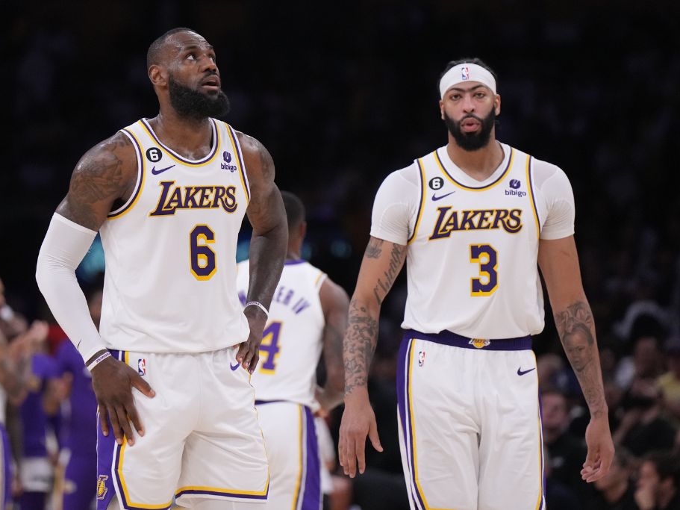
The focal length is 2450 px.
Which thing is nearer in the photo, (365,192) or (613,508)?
(613,508)

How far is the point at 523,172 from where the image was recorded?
36.0 ft

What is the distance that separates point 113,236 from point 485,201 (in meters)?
1.84

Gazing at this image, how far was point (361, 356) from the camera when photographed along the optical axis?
1072 cm

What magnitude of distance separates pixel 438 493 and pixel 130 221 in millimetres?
1827

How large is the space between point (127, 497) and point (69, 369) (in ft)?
37.0

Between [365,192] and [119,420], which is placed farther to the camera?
[365,192]

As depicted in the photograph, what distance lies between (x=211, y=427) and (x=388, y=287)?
1634mm

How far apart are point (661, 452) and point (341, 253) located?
1160 centimetres

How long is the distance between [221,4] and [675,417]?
657 inches

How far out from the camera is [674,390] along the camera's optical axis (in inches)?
780

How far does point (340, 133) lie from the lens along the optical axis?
102ft

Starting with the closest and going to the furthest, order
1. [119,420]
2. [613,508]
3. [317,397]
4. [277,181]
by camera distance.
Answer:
[119,420]
[317,397]
[613,508]
[277,181]

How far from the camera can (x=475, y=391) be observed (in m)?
10.4

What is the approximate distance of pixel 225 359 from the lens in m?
9.88

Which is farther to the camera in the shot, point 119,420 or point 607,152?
point 607,152

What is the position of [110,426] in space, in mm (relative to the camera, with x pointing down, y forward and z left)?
(678, 9662, 905)

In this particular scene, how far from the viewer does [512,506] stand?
10.3 metres

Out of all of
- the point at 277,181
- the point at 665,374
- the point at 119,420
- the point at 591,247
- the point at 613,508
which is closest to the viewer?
the point at 119,420

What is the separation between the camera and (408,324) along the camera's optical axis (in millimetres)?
10930

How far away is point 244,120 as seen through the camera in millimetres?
31294

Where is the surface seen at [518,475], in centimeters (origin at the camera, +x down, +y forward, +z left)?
(93, 1029, -75)

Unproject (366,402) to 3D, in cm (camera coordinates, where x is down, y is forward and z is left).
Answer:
(63, 1046, -11)
